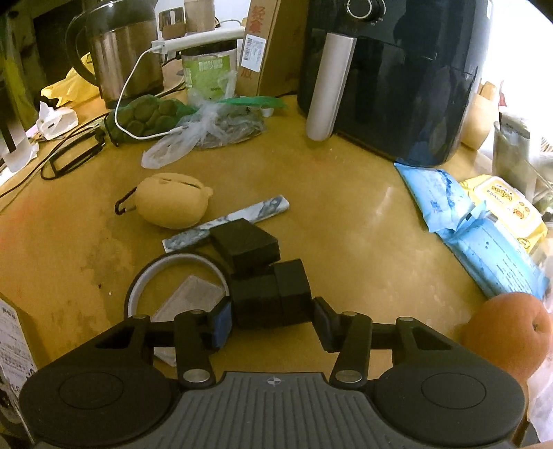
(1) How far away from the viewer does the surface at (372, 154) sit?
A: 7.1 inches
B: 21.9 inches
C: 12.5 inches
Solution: C
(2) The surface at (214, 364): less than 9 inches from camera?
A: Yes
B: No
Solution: A
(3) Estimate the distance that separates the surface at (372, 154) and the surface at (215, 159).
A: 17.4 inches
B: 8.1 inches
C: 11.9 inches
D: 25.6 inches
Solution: B
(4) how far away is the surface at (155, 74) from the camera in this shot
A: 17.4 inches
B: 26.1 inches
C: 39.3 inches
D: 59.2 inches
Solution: A
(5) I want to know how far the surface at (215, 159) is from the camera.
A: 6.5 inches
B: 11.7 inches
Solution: B
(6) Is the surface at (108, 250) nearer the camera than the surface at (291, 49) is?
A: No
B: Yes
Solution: B
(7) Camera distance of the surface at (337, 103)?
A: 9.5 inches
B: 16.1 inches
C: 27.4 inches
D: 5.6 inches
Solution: A
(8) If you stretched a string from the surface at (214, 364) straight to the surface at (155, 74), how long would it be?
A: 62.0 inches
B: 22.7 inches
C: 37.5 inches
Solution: B
